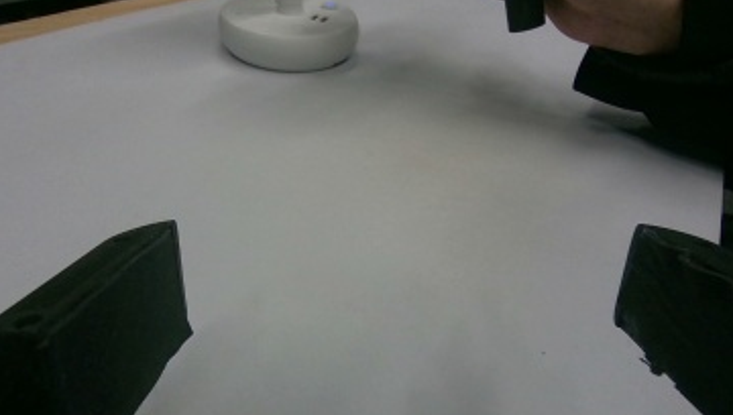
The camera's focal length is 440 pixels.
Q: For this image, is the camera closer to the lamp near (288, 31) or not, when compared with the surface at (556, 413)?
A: nope
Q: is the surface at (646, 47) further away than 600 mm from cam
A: nope
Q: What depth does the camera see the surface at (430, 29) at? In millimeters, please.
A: 467 mm
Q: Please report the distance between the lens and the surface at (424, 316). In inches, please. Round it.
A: 8 in
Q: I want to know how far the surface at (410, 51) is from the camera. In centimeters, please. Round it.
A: 42 cm
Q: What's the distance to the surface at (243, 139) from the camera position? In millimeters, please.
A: 281 mm
